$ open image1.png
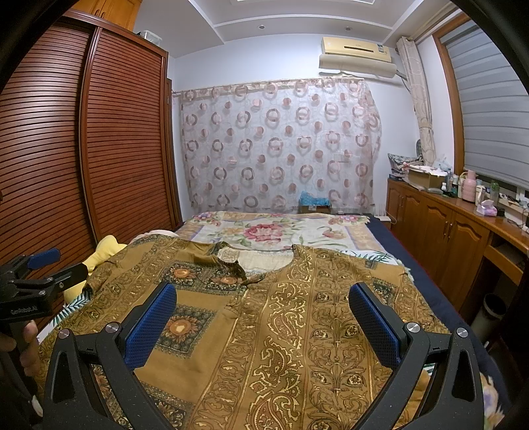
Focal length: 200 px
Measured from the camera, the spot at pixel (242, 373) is 19.0 centimetres away.
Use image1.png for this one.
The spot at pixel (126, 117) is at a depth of 84.5 centimetres.
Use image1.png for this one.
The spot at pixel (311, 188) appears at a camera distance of 210.8 centimetres.
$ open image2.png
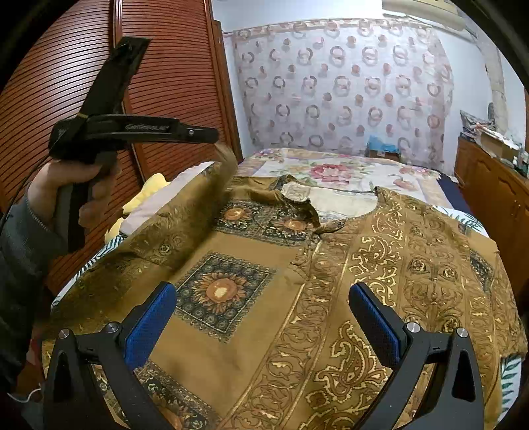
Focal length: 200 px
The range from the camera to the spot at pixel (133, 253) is 29.3 centimetres.
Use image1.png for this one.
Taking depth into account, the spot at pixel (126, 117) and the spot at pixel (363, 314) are 129.7 centimetres apart.
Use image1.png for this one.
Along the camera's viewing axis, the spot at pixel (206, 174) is 221.7 centimetres out.
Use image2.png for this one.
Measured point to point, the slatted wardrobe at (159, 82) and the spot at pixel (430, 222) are 116.5 centimetres apart.
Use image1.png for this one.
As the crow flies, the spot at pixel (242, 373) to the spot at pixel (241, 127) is 218.7 centimetres.
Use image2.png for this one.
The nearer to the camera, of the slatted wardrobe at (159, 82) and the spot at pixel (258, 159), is the slatted wardrobe at (159, 82).
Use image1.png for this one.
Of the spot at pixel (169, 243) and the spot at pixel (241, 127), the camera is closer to the spot at pixel (169, 243).
